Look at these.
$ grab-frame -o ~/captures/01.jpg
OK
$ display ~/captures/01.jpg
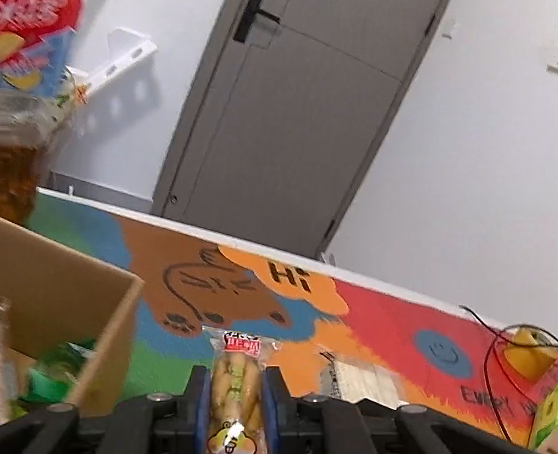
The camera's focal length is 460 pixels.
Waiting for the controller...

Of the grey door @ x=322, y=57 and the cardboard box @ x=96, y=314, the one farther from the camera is the grey door.
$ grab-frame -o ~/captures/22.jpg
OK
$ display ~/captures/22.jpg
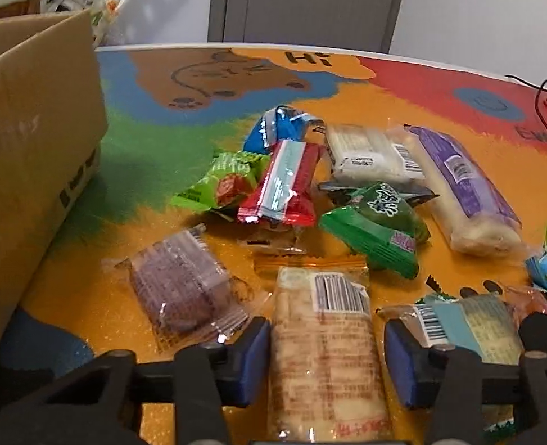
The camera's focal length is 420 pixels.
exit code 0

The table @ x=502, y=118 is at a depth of 0.4 m.
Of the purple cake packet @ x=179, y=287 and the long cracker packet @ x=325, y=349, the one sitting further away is the purple cake packet.
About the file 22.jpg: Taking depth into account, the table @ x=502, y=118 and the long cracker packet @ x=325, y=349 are 0.4 m apart.
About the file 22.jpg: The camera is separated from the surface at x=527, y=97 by 0.5 m.
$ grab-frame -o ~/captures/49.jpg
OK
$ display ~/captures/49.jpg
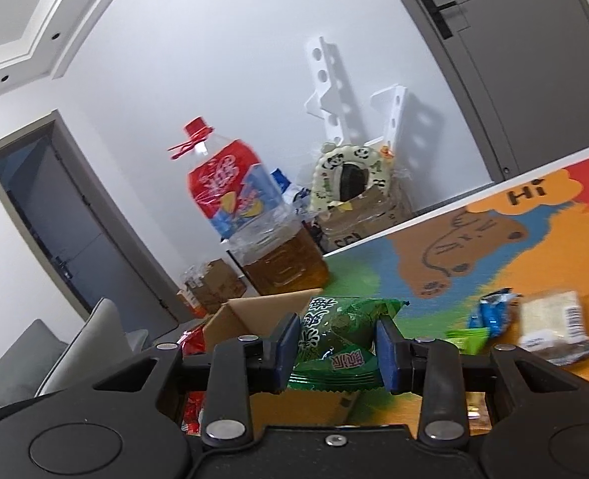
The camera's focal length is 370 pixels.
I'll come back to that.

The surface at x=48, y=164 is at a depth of 2.5 m.
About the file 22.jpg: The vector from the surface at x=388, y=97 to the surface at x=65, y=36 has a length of 0.3 m.
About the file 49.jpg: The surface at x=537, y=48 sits 1.3 m from the camera.
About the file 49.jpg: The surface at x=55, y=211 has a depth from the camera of 2.7 m.
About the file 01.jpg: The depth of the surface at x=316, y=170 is 2.1 m.
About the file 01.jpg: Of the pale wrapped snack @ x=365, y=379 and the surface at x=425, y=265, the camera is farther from the surface at x=425, y=265.
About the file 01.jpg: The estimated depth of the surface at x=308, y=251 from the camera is 2.2 m.
